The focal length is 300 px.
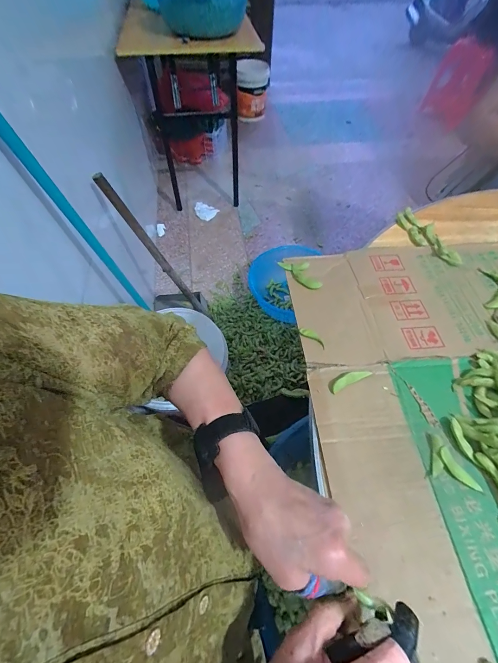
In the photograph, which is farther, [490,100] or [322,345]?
[490,100]

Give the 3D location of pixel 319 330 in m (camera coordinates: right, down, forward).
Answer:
(0.105, -0.001, 0.445)

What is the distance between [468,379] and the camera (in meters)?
0.395

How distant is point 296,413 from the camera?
530 mm

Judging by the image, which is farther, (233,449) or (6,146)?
(6,146)

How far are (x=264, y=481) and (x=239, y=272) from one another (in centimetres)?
138.7

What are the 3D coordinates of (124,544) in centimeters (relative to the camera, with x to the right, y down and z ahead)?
(-8.0, 13.7, 19.0)

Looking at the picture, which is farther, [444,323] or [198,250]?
[198,250]

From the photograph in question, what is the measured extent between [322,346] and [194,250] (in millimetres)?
1402

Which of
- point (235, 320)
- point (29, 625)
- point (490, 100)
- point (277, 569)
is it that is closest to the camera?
point (29, 625)

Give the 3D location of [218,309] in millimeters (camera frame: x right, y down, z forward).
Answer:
(-142, -101, 1383)

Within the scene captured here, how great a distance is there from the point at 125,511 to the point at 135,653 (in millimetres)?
74

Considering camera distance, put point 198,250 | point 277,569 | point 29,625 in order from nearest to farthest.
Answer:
point 29,625 < point 277,569 < point 198,250

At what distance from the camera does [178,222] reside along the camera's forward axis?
5.886 feet

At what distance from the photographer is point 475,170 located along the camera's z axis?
843 mm

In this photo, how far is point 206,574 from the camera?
264 mm

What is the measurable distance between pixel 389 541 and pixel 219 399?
0.231 m

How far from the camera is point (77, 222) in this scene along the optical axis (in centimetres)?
64.5

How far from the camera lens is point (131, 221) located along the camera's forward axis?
3.053ft

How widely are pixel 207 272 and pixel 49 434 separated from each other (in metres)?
1.445

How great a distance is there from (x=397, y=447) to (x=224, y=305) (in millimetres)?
1152

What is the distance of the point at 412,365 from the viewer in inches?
16.41

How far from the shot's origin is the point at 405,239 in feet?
1.883
